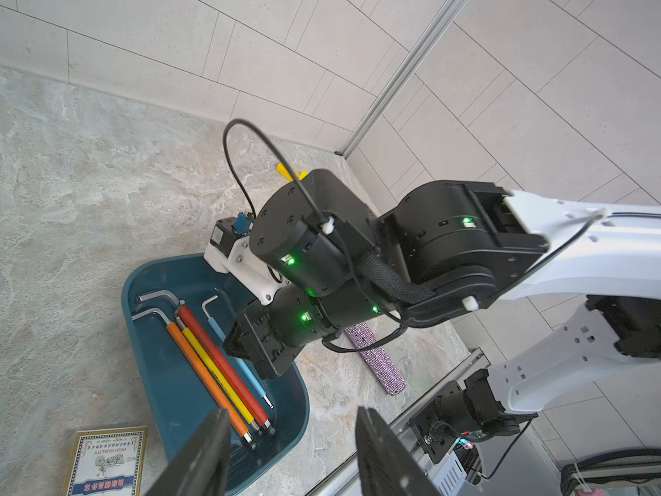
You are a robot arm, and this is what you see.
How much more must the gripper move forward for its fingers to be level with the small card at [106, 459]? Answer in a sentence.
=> In the pointing direction, the distance still to close between the jaws and the small card at [106, 459] is 8.1 centimetres.
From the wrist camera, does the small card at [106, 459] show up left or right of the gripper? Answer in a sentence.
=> To center on the small card at [106, 459], the arm must translate left.
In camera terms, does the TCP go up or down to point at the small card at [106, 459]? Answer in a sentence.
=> Pointing the TCP at the small card at [106, 459] means moving it in the image down.
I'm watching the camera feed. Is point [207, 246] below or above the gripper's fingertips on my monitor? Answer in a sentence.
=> In the picture, point [207, 246] is above the gripper's fingertips.
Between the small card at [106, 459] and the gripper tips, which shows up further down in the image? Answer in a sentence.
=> The small card at [106, 459] is further down in the image.
